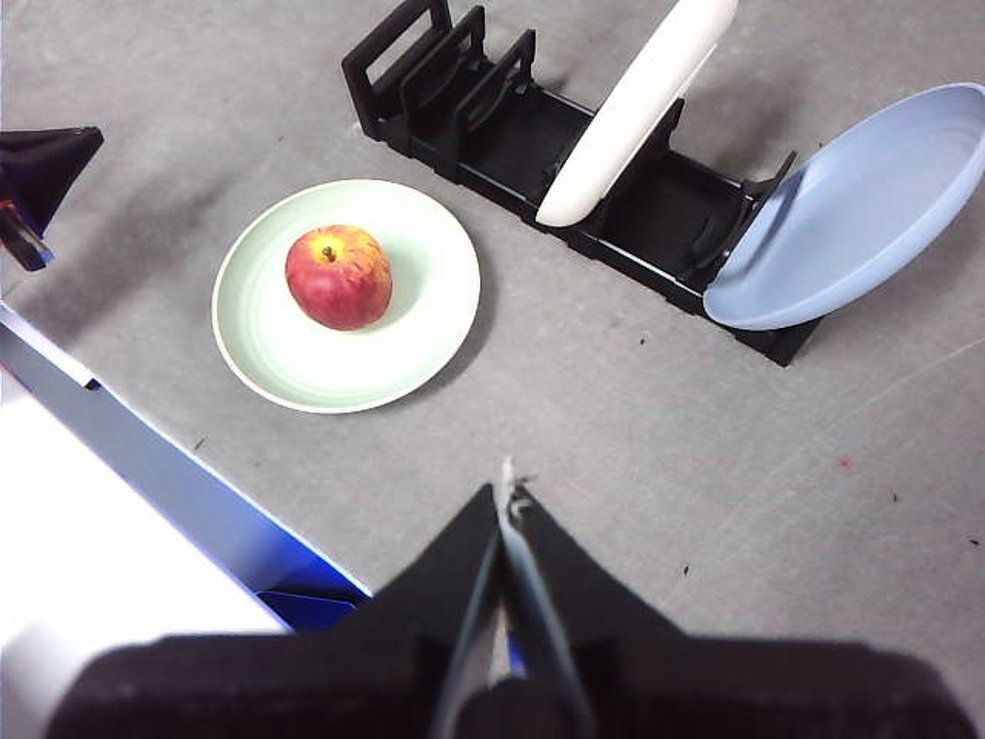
[request] quick q: the green plate seen at 313,368 or the apple seen at 336,270, which is smaller in real life?
[reply] apple
[request] Holding the camera still, in which sideways direction must the apple seen at 336,270 be moved to be centred in the image?
[reply] right
[request] Tell me: right or left, which way does the green plate seen at 313,368 have to move to be centred across the width of the photo?
[reply] right
